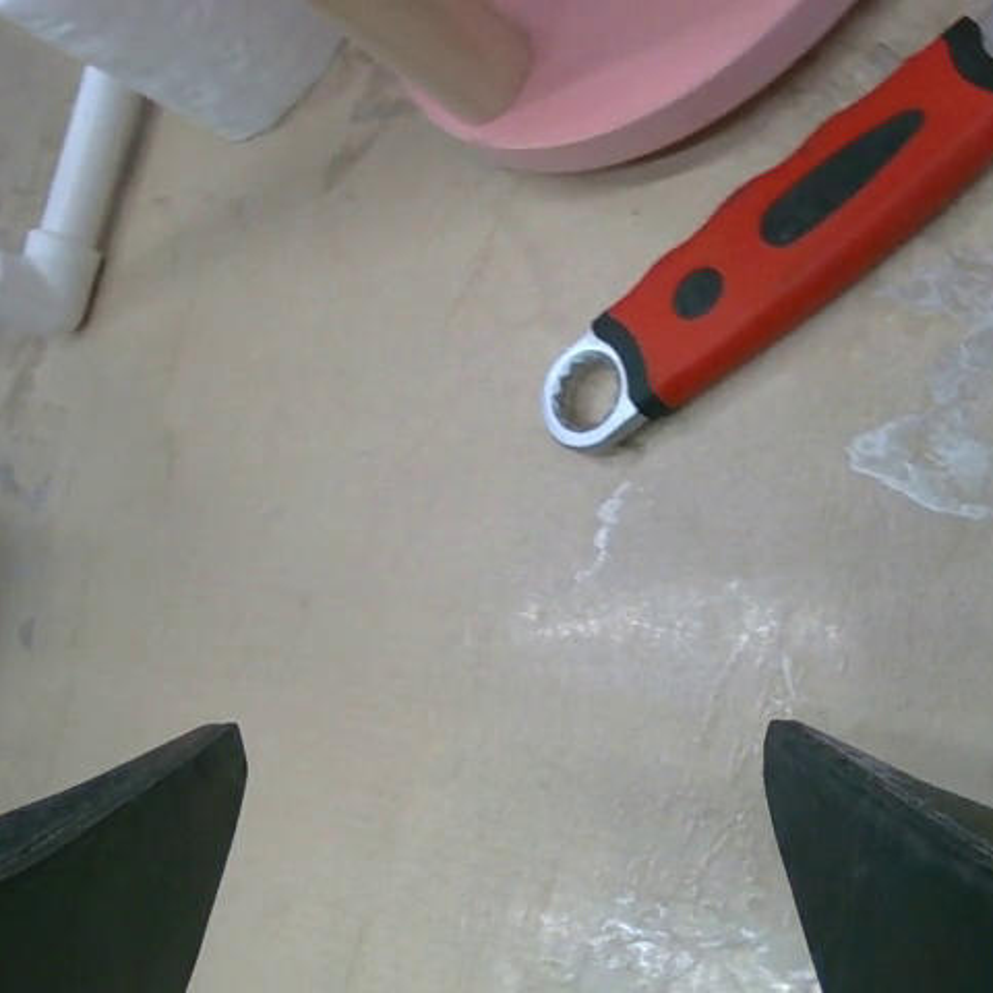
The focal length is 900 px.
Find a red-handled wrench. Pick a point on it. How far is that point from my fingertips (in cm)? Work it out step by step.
Where the fingertips would meet: at (496, 729), depth ≈ 14.6 cm
Red-handled wrench: at (814, 222), depth ≈ 20.5 cm
Ahead = object depth - fingertip depth = 20.5 - 14.6 = 5.9 cm
Right of the fingertips ≈ 7.2 cm
Down from the fingertips ≈ -10.1 cm
Distance = √(ahead² + right² + down²) = √(5.9² + 7.2² + (-10.1)²) = 13.7 cm
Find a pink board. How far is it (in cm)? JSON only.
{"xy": [650, 67], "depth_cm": 22.4}
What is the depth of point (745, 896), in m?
0.21
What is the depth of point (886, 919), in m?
0.10
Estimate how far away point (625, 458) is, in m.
0.24
